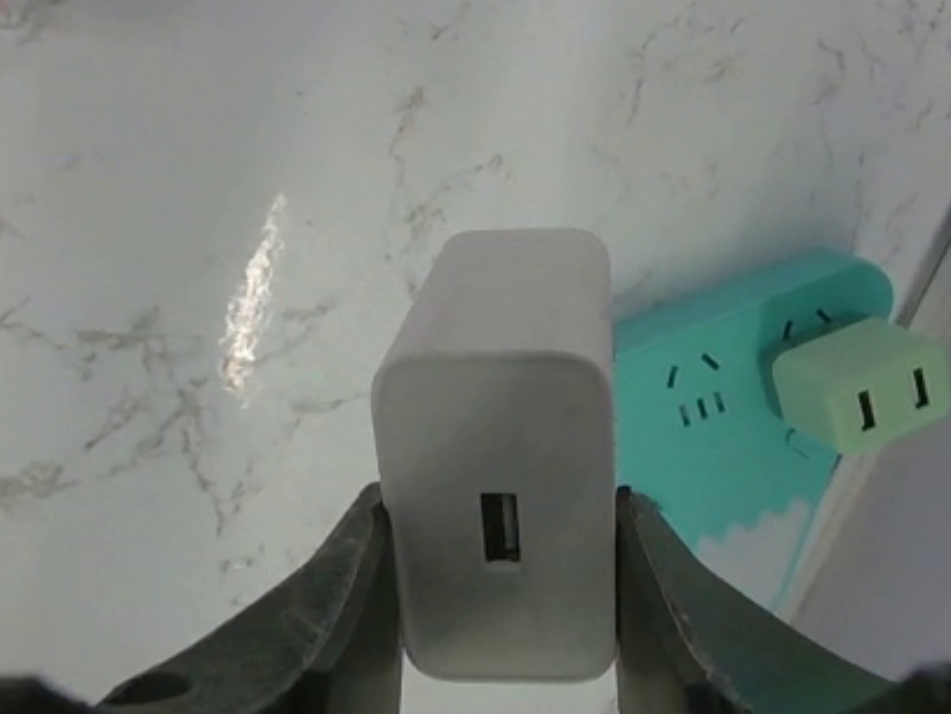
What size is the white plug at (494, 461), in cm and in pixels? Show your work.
Actual span ≈ 7.1 cm
Endpoints: (494, 233), (494, 679)
Span in pixels = 679 − 233 = 446 px
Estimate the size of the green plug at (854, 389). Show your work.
Actual span ≈ 5.0 cm
Endpoints: (785, 418), (944, 354)
Span in pixels = √((944 − 785)² + (418 − 354)²) = 171 px
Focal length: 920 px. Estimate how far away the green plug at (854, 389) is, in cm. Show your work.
Depth = focal length × actual span ÷ span in pixels = 920 × 5.0 ÷ 171 = 26.9 cm
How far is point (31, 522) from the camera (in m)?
0.297
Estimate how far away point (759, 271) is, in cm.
32.0
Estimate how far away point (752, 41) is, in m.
0.291
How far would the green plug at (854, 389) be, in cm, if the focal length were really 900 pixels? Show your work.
Depth = focal length × actual span ÷ span in pixels = 900 × 5.0 ÷ 171 = 26.3 cm
